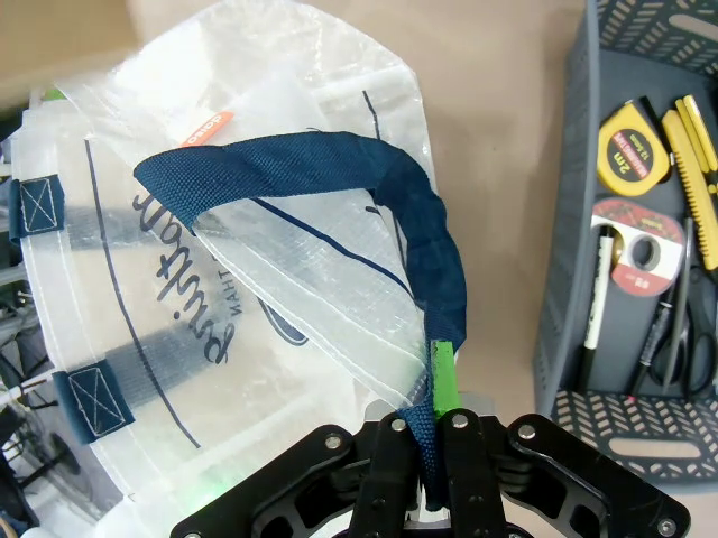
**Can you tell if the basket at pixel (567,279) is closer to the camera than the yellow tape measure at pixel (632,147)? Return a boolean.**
true

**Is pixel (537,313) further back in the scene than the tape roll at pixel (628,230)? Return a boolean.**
true

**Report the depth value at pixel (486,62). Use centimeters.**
27.7 centimeters or so.

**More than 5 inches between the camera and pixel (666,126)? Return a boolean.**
true

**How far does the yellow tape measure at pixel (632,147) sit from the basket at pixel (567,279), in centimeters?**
They're about 13.9 centimeters apart.

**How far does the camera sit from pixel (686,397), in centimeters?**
I'd estimate 27.6 centimeters.

